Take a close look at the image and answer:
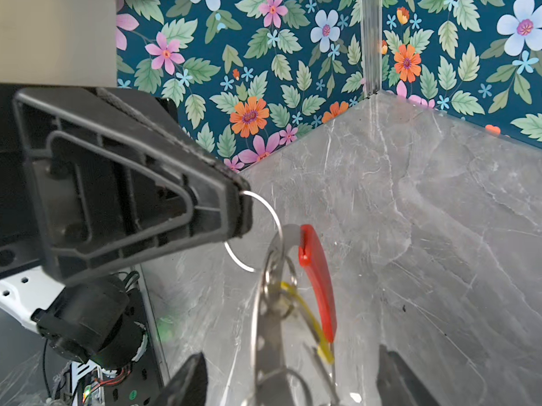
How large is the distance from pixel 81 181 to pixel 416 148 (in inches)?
24.71

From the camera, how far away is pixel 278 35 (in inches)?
26.46

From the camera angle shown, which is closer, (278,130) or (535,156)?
(535,156)

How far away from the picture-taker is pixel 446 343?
1.154 ft

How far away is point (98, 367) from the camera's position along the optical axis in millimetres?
441

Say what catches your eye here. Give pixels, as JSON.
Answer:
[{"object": "yellow tag", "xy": [308, 320]}, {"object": "keyring", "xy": [267, 354]}]

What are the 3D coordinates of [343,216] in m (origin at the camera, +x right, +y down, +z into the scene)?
(0.134, 0.021, 0.531)

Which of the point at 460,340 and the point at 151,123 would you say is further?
the point at 460,340

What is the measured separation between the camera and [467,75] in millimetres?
600

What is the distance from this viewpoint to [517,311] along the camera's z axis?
1.153 feet

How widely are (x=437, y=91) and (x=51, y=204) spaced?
0.787 m

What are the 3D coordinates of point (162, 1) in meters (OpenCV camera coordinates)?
(-0.194, -0.343, 0.547)

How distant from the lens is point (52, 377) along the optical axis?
460 mm

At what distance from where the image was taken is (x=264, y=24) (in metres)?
0.647

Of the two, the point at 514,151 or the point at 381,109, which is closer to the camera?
the point at 514,151

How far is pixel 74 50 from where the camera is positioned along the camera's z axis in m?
0.127

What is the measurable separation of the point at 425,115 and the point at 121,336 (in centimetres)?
71.3

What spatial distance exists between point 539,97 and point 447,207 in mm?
265
